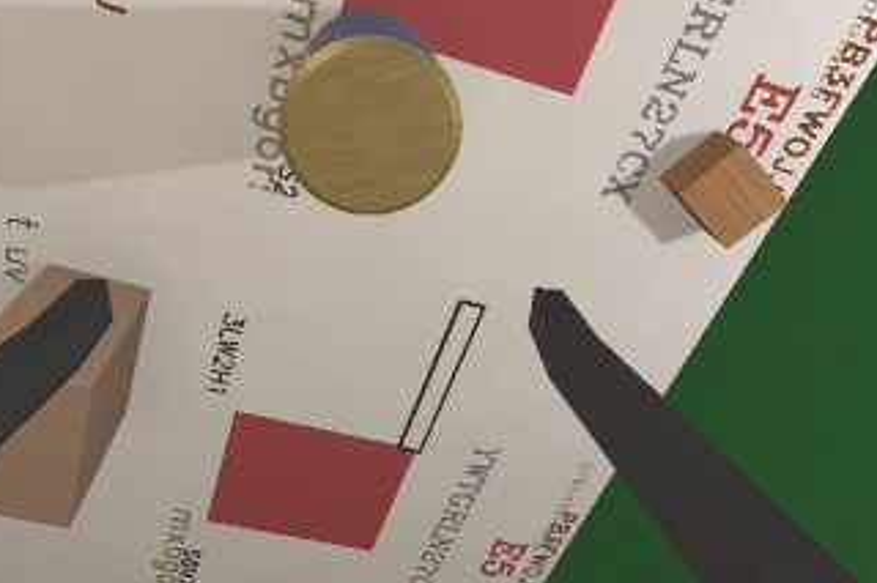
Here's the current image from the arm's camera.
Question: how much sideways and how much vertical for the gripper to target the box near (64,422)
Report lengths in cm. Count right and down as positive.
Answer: (-14.9, +14.8)

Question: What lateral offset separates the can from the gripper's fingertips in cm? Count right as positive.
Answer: +1.0

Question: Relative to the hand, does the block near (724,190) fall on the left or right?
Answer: right

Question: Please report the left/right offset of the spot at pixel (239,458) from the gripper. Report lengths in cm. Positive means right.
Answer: -8.9

